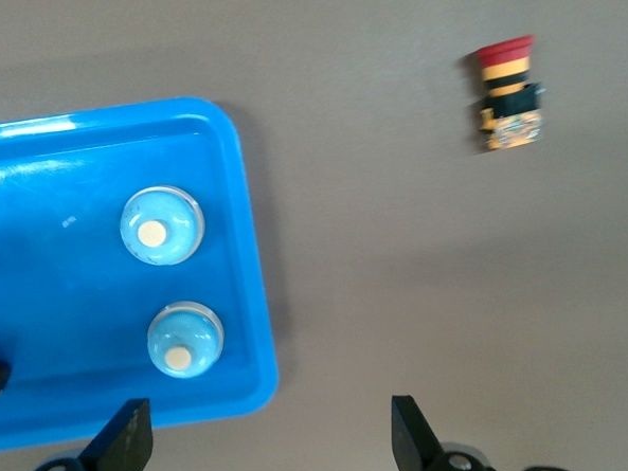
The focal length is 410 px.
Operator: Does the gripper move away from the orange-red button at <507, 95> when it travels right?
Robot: no
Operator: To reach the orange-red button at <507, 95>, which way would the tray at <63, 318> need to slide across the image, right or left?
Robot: right
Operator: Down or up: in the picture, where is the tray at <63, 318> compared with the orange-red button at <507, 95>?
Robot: down
